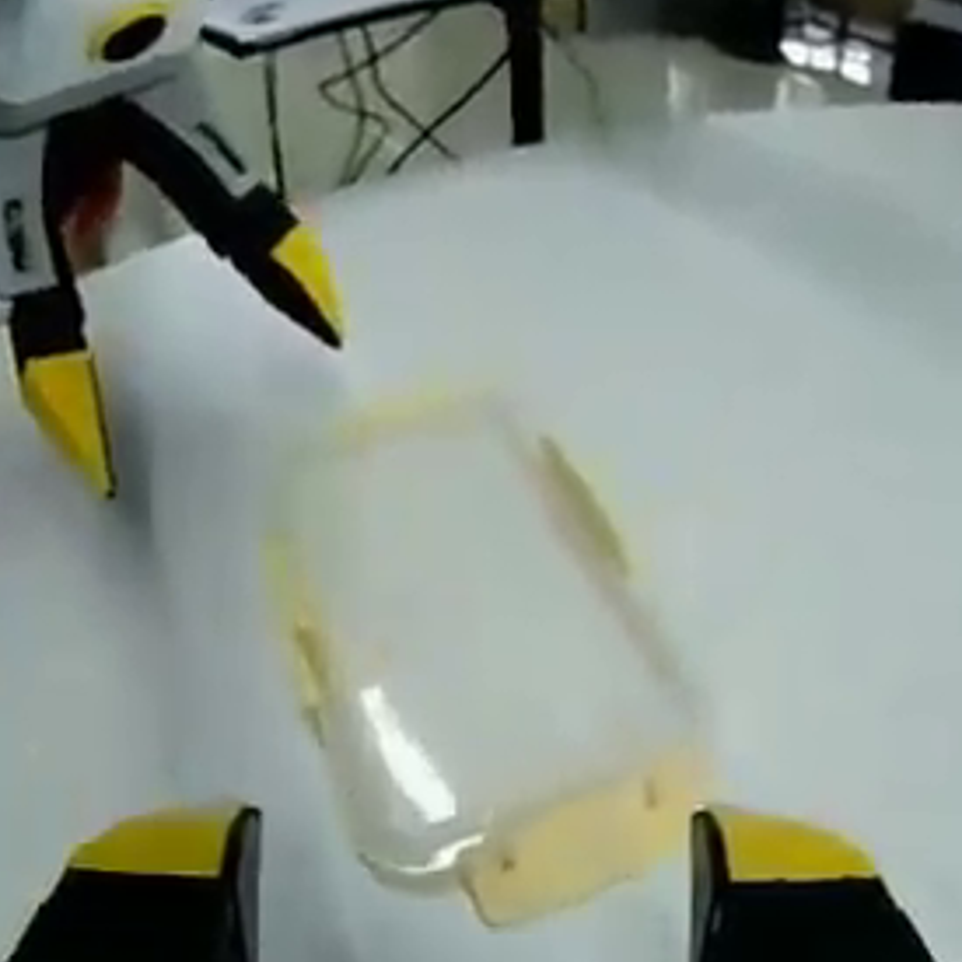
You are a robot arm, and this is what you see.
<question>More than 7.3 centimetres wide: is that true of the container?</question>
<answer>yes</answer>
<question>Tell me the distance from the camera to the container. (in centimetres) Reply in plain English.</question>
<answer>Seen from the camera, the container lies at a depth of 23.1 centimetres.</answer>
